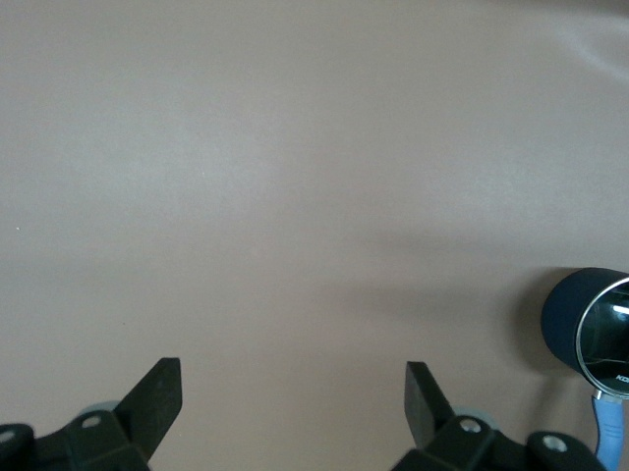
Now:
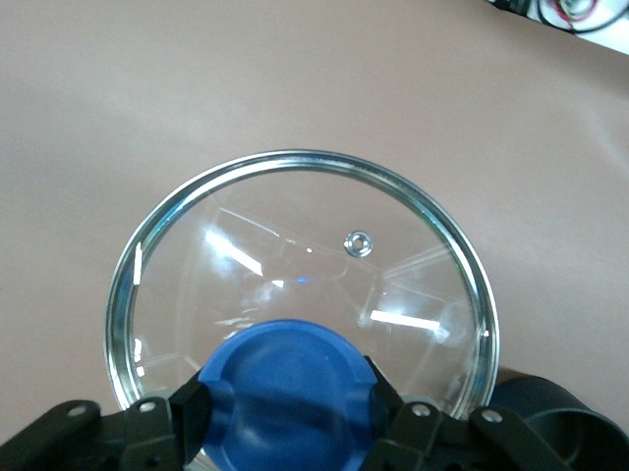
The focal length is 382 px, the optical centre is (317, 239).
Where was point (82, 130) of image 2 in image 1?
[158, 173]
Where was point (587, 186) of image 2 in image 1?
[581, 97]
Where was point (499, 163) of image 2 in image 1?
[504, 99]
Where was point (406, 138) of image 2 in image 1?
[423, 102]
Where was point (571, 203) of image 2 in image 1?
[572, 115]
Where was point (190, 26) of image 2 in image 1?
[224, 62]
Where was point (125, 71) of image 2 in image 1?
[181, 114]
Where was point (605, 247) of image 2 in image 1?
[612, 142]
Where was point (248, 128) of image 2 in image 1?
[293, 130]
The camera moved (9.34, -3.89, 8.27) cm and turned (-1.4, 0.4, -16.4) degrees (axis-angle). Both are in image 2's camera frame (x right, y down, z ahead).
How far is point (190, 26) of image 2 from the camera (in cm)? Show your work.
In image 1: (224, 62)
Lens distortion: small
Without the rotation = (224, 62) rotated by (1.4, -0.4, 16.4) degrees = (276, 31)
Disparity in x = 276 − 190 = 86 px
Pixels from centre = 276 − 317 = -41 px
Depth = (focal length × move right − pixels from centre × move ahead) ÷ disparity = (382 × 9.34 − (-41) × 8.27) ÷ 86 = (3567.88 − (-339.07)) ÷ 86 = 3906.95 ÷ 86 = 45.4 cm
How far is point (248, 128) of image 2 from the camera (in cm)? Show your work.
In image 1: (293, 130)
Lens distortion: small
Without the rotation = (293, 130) rotated by (1.4, -0.4, 16.4) degrees = (324, 117)
Disparity in x = 324 − 248 = 76 px
Pixels from centre = 324 − 317 = 7 px
Depth = (focal length × move right − pixels from centre × move ahead) ÷ disparity = (382 × 9.34 − 7 × 8.27) ÷ 76 = (3567.88 − 57.89) ÷ 76 = 3509.99 ÷ 76 = 46.2 cm
